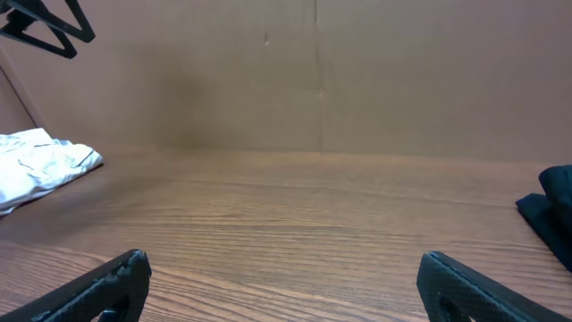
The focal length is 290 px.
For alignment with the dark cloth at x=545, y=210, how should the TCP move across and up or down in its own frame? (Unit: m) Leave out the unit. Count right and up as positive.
(0.332, -0.140)
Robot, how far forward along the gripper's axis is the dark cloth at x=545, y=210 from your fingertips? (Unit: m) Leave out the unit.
0.237
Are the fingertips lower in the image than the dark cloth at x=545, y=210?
yes
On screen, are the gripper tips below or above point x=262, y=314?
above
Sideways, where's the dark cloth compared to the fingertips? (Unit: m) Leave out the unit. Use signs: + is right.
0.332
